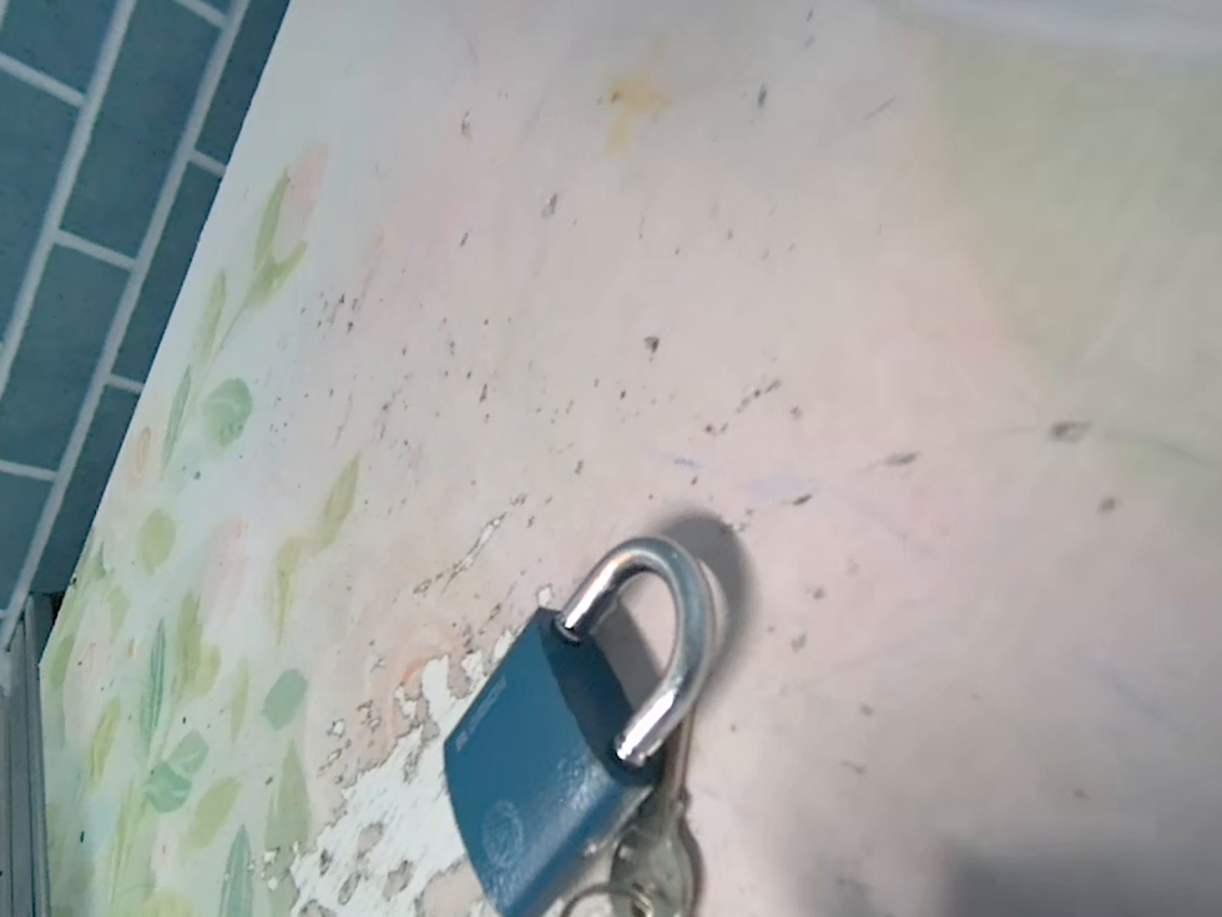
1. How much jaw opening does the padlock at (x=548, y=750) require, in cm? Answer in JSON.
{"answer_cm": 3.5}
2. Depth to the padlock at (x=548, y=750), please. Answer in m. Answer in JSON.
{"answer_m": 0.137}
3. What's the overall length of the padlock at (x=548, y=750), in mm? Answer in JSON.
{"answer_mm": 63}
